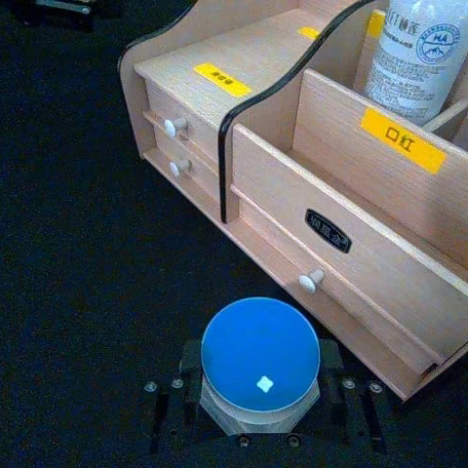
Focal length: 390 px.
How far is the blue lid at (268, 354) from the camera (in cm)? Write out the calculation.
True span: about 4.6 cm
Edge pixels: (202, 354), (319, 354)
Span in the image = 319 - 202 = 117 px
Distance = focal length * true span / span in the image = 390 * 4.6 / 117 = 15.3 cm
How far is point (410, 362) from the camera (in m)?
0.211
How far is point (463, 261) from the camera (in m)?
0.211
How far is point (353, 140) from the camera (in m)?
0.229
